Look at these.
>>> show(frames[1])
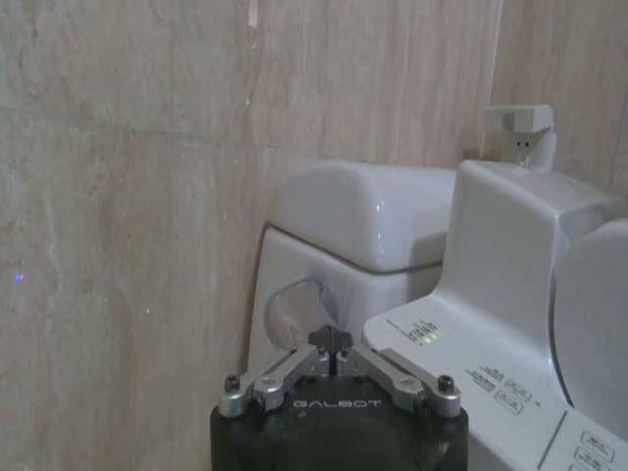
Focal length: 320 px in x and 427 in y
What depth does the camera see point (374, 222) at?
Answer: 27.7 centimeters
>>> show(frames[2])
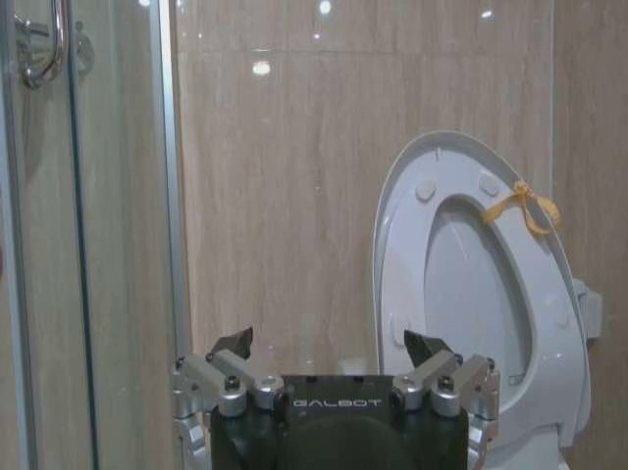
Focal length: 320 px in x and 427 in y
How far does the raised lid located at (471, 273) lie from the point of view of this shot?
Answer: 60.2 centimeters
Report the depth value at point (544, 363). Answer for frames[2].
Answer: 52.8 centimeters
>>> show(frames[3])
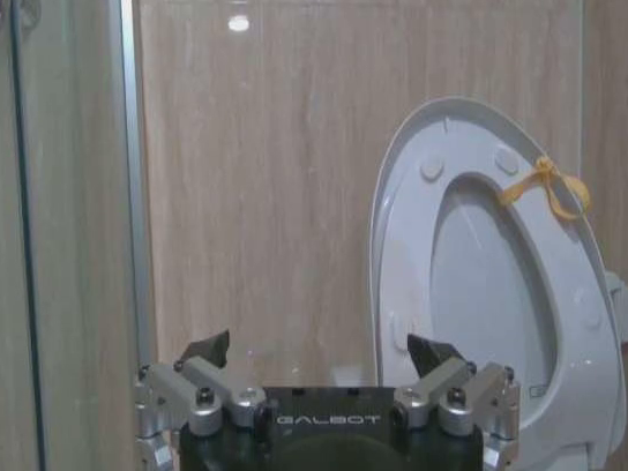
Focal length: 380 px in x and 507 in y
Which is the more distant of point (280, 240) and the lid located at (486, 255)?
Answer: point (280, 240)
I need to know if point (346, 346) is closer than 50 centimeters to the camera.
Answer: no
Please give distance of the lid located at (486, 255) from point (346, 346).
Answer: 33.4 centimeters
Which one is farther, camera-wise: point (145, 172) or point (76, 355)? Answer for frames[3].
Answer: point (145, 172)
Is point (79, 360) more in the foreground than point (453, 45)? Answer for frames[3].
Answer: yes
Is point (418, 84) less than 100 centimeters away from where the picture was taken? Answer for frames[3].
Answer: yes
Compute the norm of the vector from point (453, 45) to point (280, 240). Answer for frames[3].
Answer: 51.7 centimeters
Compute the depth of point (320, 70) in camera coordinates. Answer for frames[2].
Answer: 80.1 centimeters
